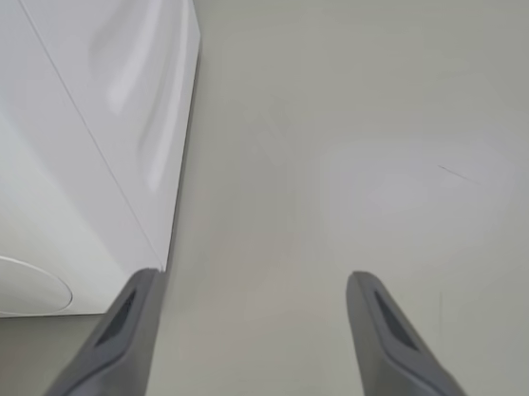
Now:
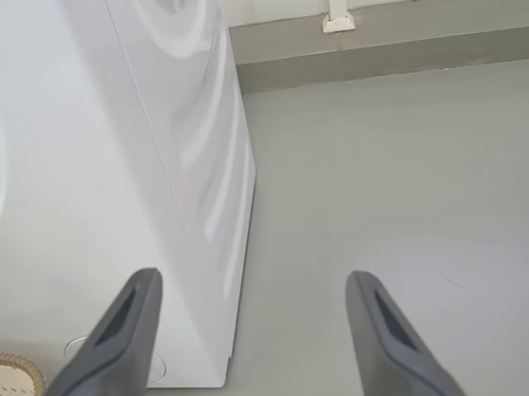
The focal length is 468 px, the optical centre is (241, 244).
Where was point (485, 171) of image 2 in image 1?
[487, 32]
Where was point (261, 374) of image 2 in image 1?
[204, 293]
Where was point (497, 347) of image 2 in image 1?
[503, 250]
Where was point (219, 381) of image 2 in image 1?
hidden
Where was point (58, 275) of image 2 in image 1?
out of view
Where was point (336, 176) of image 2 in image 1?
[301, 41]
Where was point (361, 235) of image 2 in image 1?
[332, 115]
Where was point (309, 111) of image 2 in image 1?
out of view
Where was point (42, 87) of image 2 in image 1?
out of view
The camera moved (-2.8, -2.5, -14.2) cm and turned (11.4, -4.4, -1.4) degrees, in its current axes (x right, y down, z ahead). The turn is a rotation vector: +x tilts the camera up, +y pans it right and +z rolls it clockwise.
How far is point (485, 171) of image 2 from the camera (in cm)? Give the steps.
In image 1: (487, 32)
Lens distortion: small
Corrected for the turn = (487, 32) rotated by (-11.4, 4.4, 1.4) degrees = (520, 136)
Disparity in x = 520 − 485 = 35 px
Pixels from centre = 520 − 241 = 279 px
Depth = (focal length × move right − pixels from centre × move ahead) ÷ disparity = (468 × (-2.8) − 279 × (-14.2)) ÷ 35 = (-1310.4 − (-3961.8)) ÷ 35 = 2651.4 ÷ 35 = 75.8 cm
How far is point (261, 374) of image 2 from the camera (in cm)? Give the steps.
In image 1: (204, 293)
Lens distortion: small
Corrected for the turn = (204, 293) rotated by (-11.4, 4.4, 1.4) degrees = (237, 390)
Disparity in x = 237 − 261 = -24 px
Pixels from centre = 237 − 241 = -4 px
Depth = (focal length × move right − pixels from centre × move ahead) ÷ disparity = (468 × (-2.8) − (-4) × (-14.2)) ÷ (-24) = (-1310.4 − 56.8) ÷ (-24) = -1367.2 ÷ (-24) = 57.0 cm
